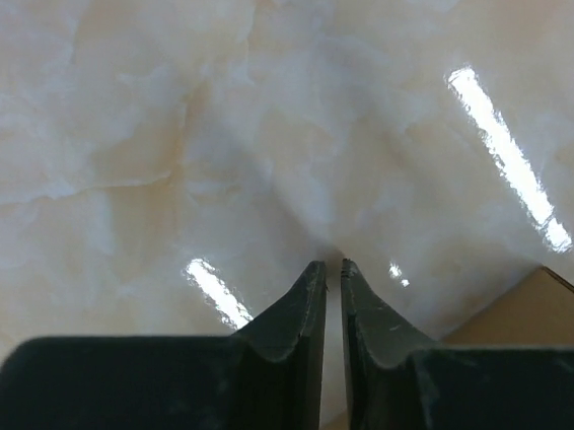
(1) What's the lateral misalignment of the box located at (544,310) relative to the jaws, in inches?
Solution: 2.7 in right
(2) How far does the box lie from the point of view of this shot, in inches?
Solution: 5.0 in
